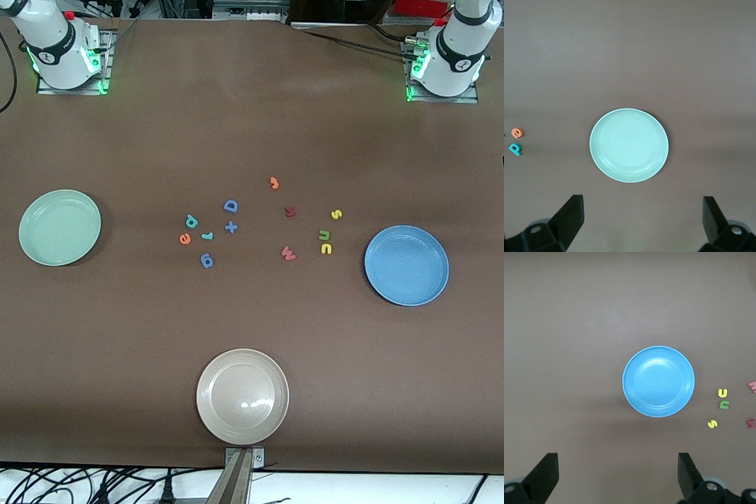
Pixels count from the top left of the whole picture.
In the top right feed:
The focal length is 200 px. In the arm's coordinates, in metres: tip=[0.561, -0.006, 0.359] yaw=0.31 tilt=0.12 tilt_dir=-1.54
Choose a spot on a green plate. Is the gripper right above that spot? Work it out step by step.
Green plate: pixel (628, 152)
Where the gripper would land: (657, 119)
Gap right in the image ≈ -0.076 m
Gap up in the image ≈ -0.092 m
Image right, in the arm's axes = (cos(yaw), sin(yaw)) = (cos(0.31), sin(0.31)) = (0.952, 0.305)
Image up, in the arm's axes = (-sin(yaw), cos(yaw)) = (-0.305, 0.952)
Move = gap right * image right + gap up * image up = -0.076 * (0.952, 0.305) + (-0.092) * (-0.305, 0.952) = (-0.044, -0.111) m
Target = tip + move = (0.561, -0.006) + (-0.044, -0.111) = (0.517, -0.117) m
Distance to move = sqrt((-0.044)^2 + (-0.111)^2) = 0.119 m
Lined up (within 0.02 m)? 0.119 >= 0.02, so no
